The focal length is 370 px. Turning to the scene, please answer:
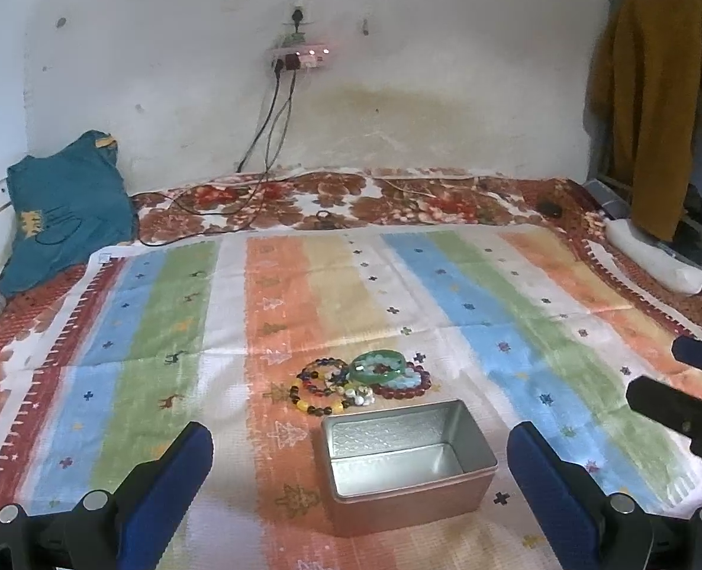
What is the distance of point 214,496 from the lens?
28.4 centimetres

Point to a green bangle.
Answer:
(380,366)

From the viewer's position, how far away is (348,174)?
111.9 cm

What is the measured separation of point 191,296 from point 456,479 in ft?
1.723

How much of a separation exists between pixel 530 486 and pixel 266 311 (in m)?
0.526

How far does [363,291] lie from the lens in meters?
0.640

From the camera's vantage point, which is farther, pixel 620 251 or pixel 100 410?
pixel 620 251

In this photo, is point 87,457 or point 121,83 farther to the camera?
point 121,83

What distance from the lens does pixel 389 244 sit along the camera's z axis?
833 mm

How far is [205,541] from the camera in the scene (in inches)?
9.45

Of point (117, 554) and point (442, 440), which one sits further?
point (442, 440)

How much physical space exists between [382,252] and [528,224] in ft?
1.785

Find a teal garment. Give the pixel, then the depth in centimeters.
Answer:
[63,214], 74.6 centimeters

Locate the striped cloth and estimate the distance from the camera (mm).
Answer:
(176, 362), 453 mm

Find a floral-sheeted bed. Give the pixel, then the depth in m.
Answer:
(412, 196), 1.066 m

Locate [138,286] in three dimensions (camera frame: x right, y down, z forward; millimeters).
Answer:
(-419, -8, 633)

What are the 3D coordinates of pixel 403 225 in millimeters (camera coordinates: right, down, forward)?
(138, -159, 953)

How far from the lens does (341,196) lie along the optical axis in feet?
3.426

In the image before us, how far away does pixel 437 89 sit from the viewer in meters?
1.067

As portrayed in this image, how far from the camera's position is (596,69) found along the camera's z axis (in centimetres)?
100.2

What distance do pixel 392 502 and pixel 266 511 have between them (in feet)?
0.398

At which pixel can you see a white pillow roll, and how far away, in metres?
(655, 258), 0.810 metres
